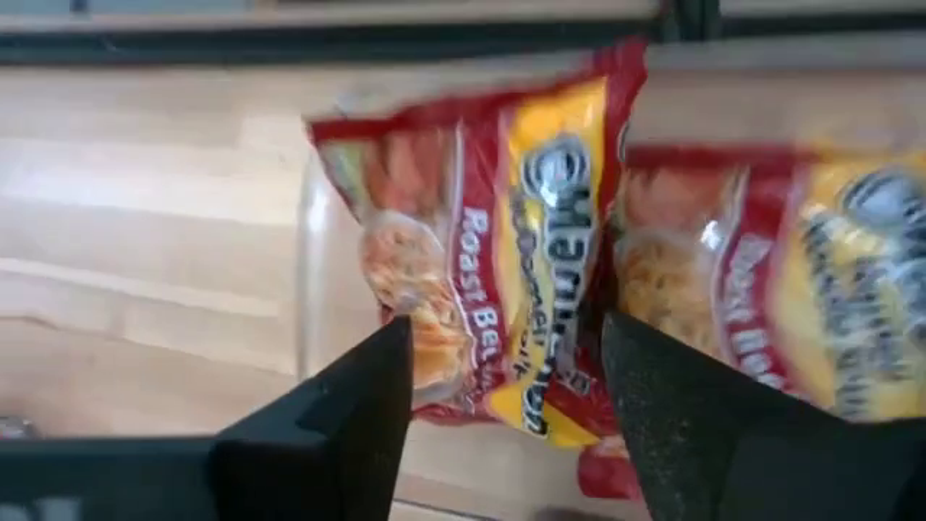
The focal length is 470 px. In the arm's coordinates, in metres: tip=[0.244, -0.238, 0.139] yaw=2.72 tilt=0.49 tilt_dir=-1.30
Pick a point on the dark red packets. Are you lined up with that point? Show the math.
Dark red packets: pixel (523, 230)
Going straight down, the gripper lands at: (539, 322)
Error right in the image ≈ -0.005 m
Error up in the image ≈ 0.029 m
Image right, in the arm's axes = (cos(yaw), sin(yaw)) = (cos(2.72), sin(2.72)) = (-0.912, 0.409)
Image up, in the arm's axes = (-sin(yaw), cos(yaw)) = (-0.409, -0.912)
Move = error right × image right + error up × image up = -0.005 × (-0.912, 0.409) + 0.029 × (-0.409, -0.912) = (-0.007, -0.028) m
Goal = tip + move = (0.244, -0.238) + (-0.007, -0.028) = (0.237, -0.266) m
Length of the move = √((-0.007)² + (-0.028)²) = 0.029 m
Lined up (within 0.02 m)? 0.029 ≥ 0.02, so no
